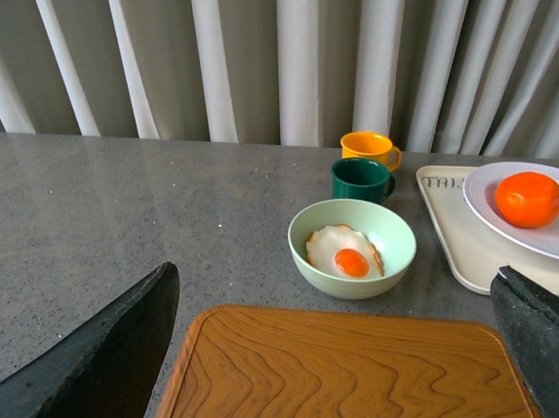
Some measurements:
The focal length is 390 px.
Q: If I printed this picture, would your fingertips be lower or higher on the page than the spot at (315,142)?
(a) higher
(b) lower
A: b
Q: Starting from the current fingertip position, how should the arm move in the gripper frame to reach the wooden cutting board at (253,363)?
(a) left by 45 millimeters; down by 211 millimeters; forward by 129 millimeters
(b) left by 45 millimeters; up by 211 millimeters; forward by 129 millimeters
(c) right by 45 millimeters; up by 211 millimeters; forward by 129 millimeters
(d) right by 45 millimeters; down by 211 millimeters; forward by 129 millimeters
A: a
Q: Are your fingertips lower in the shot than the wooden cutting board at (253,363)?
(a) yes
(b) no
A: b
